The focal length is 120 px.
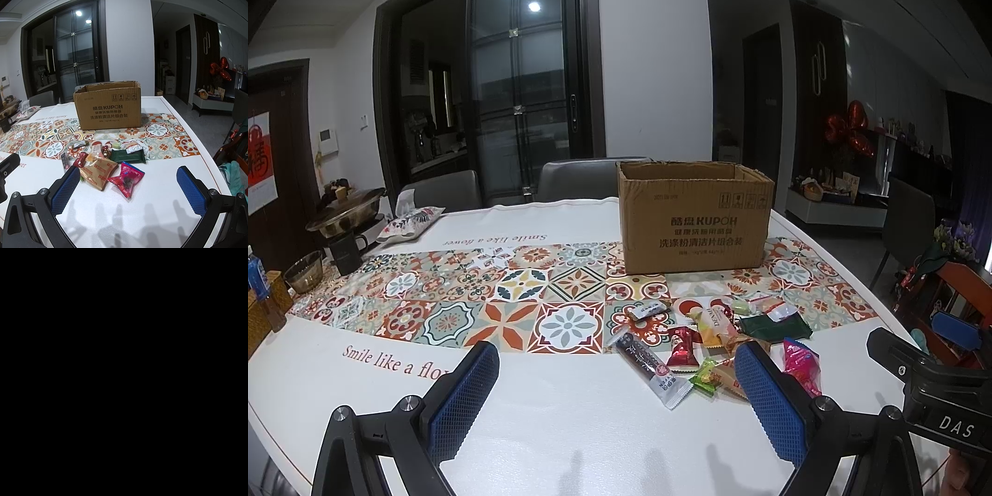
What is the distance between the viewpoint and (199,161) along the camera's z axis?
0.854 ft

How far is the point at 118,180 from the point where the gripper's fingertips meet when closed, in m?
0.111

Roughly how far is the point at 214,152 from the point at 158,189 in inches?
57.22

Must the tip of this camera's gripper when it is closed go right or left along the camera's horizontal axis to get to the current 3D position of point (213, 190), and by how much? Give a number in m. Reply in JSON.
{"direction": "right", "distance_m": 0.059}

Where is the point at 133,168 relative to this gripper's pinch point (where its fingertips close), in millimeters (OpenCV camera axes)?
(15, 54, 121)

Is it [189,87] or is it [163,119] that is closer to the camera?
[163,119]

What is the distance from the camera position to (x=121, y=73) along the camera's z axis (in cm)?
142.2

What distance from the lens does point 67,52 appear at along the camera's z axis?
1358 mm

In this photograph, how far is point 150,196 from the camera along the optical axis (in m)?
0.201

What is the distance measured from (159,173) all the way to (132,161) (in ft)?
0.243

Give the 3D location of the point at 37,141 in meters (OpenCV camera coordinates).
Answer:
(-0.373, 0.066, 0.404)

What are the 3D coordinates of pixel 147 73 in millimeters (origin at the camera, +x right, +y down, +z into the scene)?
(303, -661, 1406)

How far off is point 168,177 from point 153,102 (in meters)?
0.516

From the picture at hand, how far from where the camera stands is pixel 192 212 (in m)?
0.149

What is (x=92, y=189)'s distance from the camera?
0.223 meters

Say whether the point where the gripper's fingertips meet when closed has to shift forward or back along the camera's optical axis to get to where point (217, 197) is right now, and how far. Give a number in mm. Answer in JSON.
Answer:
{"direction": "back", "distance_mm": 79}

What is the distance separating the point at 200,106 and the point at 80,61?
2.248m

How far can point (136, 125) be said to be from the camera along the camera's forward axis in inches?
16.83

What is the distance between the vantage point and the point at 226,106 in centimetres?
184.2

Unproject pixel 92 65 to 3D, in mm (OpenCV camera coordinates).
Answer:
(-441, -825, 1469)

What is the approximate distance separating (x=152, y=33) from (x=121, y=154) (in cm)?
152.4

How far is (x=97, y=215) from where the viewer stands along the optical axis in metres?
0.170

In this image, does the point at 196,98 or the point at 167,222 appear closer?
the point at 167,222

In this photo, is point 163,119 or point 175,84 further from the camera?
point 175,84

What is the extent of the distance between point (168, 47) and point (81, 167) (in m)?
4.196

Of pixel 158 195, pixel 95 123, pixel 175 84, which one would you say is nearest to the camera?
pixel 158 195

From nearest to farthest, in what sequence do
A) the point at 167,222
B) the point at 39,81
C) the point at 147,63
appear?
1. the point at 167,222
2. the point at 147,63
3. the point at 39,81
